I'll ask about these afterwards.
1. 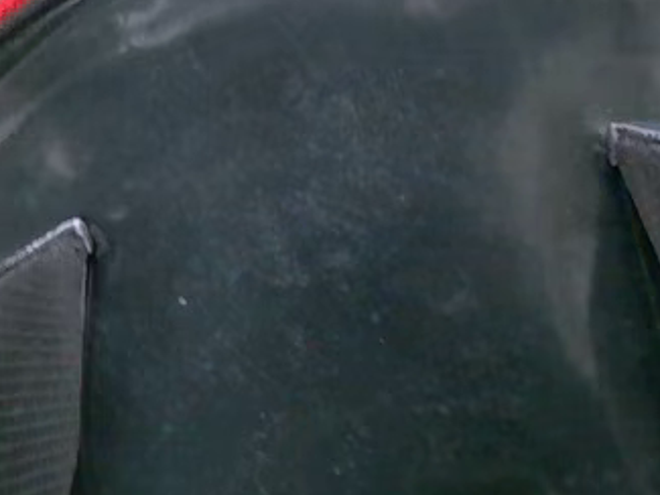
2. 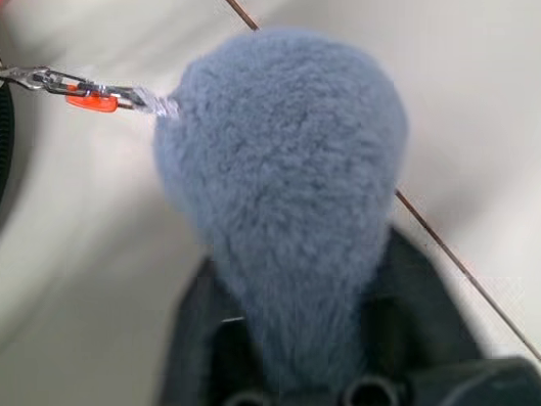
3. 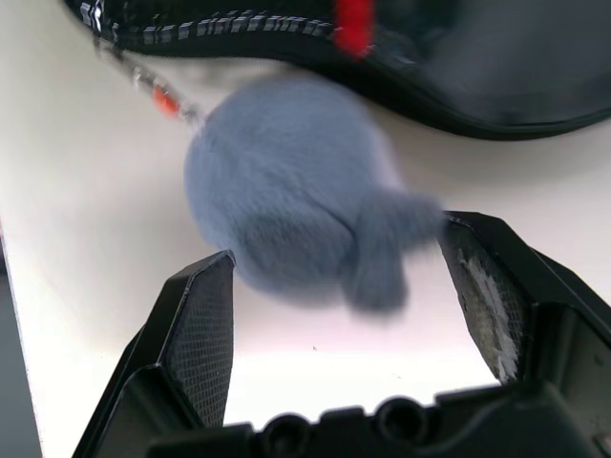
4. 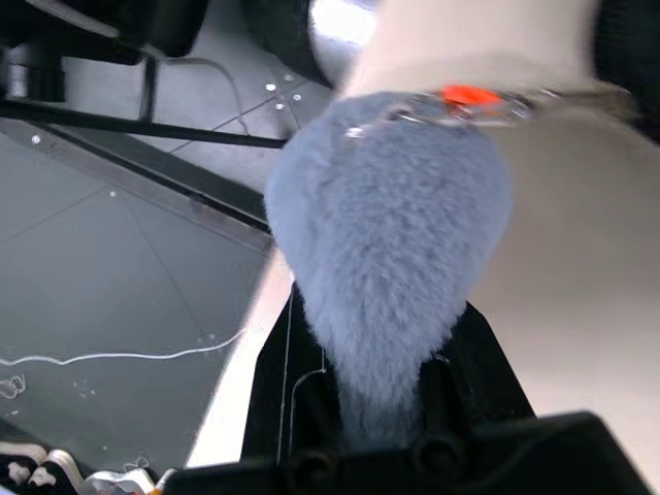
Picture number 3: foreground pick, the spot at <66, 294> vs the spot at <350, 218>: The spot at <350, 218>
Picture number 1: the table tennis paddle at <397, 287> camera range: 11 cm
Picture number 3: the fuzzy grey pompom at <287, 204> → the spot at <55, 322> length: 16 cm
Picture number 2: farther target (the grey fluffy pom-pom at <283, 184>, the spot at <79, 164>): The spot at <79, 164>
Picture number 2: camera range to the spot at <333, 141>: 7 cm
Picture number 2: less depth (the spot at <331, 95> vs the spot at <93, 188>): The spot at <331, 95>
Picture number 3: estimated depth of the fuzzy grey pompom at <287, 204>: 10 cm
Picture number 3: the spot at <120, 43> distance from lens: 15 cm
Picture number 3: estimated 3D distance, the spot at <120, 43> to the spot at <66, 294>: 12 cm
